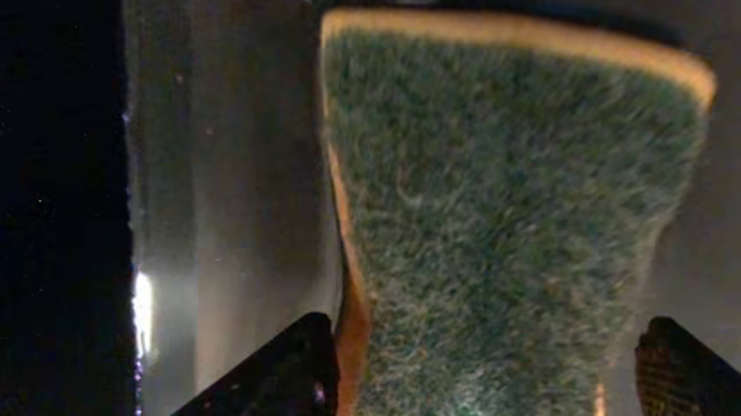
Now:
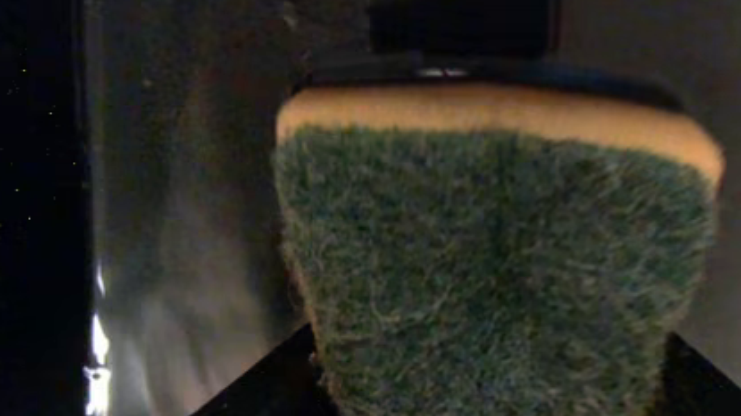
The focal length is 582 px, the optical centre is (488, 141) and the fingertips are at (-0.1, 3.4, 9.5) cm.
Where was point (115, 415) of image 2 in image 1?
[157, 342]
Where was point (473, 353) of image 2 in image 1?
[482, 248]
